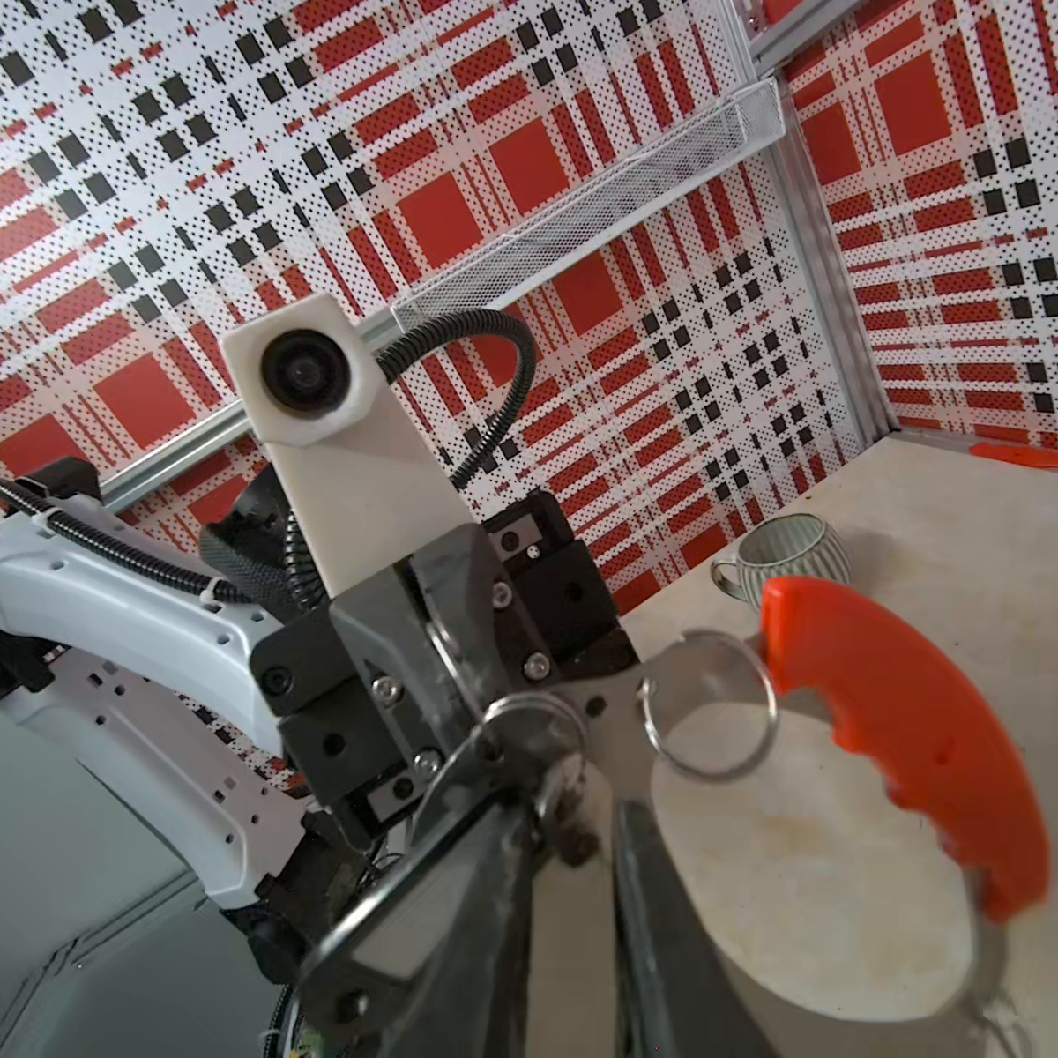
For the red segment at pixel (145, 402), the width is 0.067 m.
